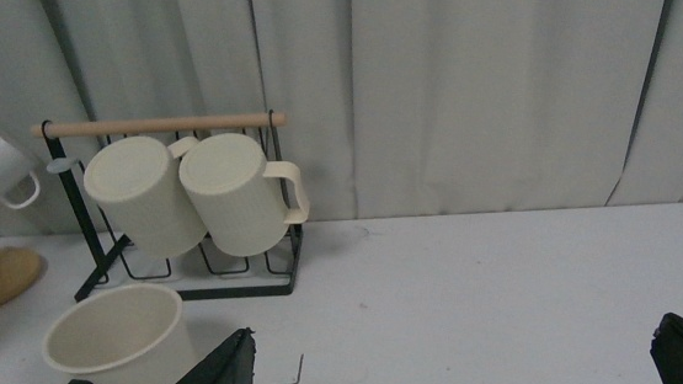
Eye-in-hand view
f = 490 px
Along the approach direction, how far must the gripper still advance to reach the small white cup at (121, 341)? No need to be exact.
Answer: 9 inches.
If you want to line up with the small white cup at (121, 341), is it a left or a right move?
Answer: Left.
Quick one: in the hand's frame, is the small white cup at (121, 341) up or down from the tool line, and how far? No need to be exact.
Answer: 8 inches down.
